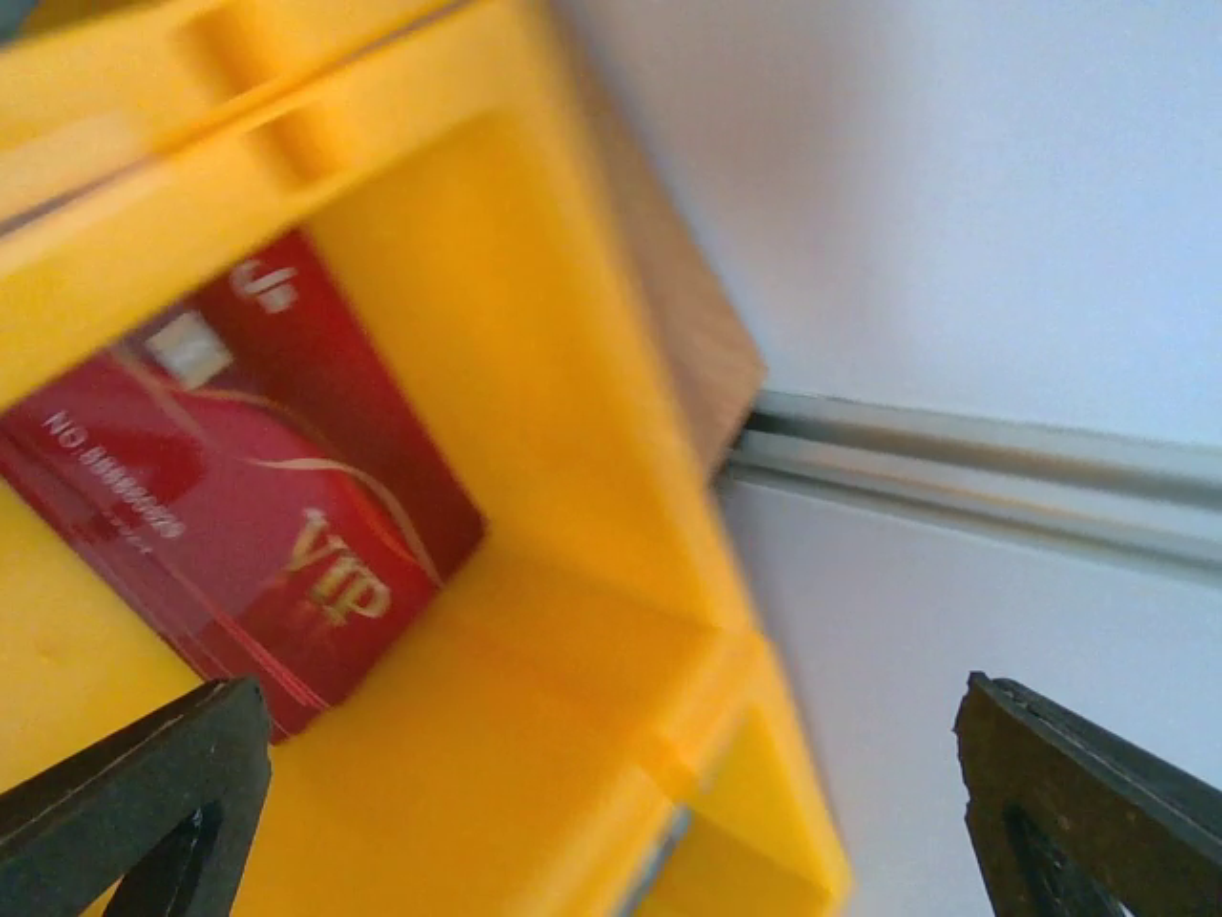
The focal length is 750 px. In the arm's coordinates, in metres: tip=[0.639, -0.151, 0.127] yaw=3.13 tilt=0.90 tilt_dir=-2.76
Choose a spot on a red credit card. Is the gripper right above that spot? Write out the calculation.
Red credit card: at (235, 463)
Going straight down, the gripper lands at: (300, 583)
Error right in the picture ≈ -0.011 m
Error up in the picture ≈ 0.026 m
Picture right, in the arm's axes = (cos(yaw), sin(yaw)) = (cos(3.13), sin(3.13)) = (-1.000, 0.012)
Picture up, in the arm's axes = (-sin(yaw), cos(yaw)) = (-0.012, -1.000)
Move = error right · picture right + error up · picture up = -0.011 · (-1.000, 0.012) + 0.026 · (-0.012, -1.000) = (0.011, -0.026) m
Target = tip + move = (0.639, -0.151) + (0.011, -0.026) = (0.650, -0.177) m
Distance to move = √(0.011² + (-0.026)²) = 0.028 m
Lined up (within 0.02 m)? 0.028 ≥ 0.02, so no
